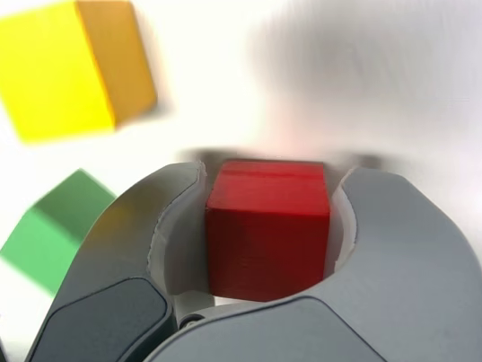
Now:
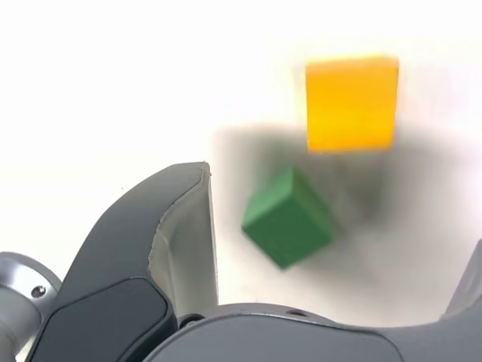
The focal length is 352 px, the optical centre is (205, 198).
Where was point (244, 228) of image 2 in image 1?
[1, 251]
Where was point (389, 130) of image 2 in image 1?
[103, 106]
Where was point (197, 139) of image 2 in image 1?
out of view
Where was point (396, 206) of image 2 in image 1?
hidden
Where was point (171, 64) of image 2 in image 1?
out of view
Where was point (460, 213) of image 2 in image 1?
hidden
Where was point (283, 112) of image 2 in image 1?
hidden
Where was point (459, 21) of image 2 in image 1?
out of view
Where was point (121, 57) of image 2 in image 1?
out of view
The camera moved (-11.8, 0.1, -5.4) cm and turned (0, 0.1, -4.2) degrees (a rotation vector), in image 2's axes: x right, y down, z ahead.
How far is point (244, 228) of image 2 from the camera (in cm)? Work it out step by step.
In image 1: (1, 251)
Lens distortion: small
With the camera's turn undone = (1, 251) rotated by (0, -0.1, 4.2) degrees = (-3, 236)
Disparity in x = -3 − 244 = -247 px
Pixels from centre = -3 − 205 = -208 px
Depth = (focal length × move right − pixels from centre × move ahead) ÷ disparity = (352 × (-11.8) − (-208) × (-5.4)) ÷ (-247) = (-4153.6 − 1123.2) ÷ (-247) = -5276.8 ÷ (-247) = 21.4 cm
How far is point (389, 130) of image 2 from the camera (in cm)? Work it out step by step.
In image 1: (103, 106)
Lens distortion: small
With the camera's turn undone = (103, 106) rotated by (0, -0.1, 4.2) degrees = (109, 99)
Disparity in x = 109 − 389 = -280 px
Pixels from centre = 109 − 205 = -96 px
Depth = (focal length × move right − pixels from centre × move ahead) ÷ disparity = (352 × (-11.8) − (-96) × (-5.4)) ÷ (-280) = (-4153.6 − 518.4) ÷ (-280) = -4672 ÷ (-280) = 16.7 cm
